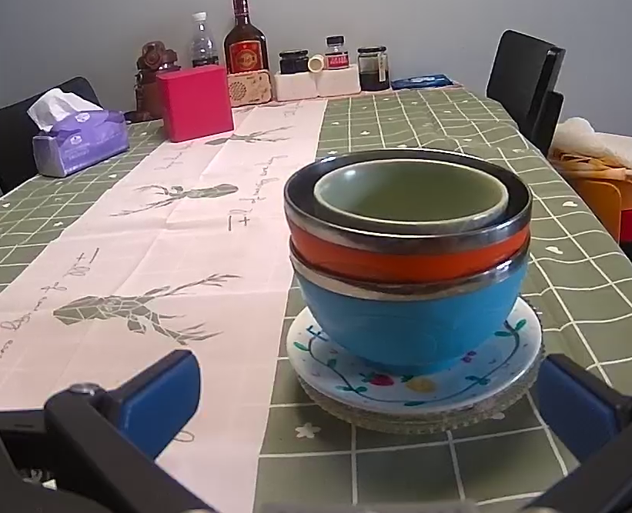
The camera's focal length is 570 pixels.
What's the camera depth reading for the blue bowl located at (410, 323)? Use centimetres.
26.5 cm
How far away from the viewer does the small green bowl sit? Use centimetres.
31.6 cm
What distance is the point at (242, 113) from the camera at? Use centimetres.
119.0 cm
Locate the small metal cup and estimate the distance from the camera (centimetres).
not in view
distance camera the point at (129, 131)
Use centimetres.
117.6 cm
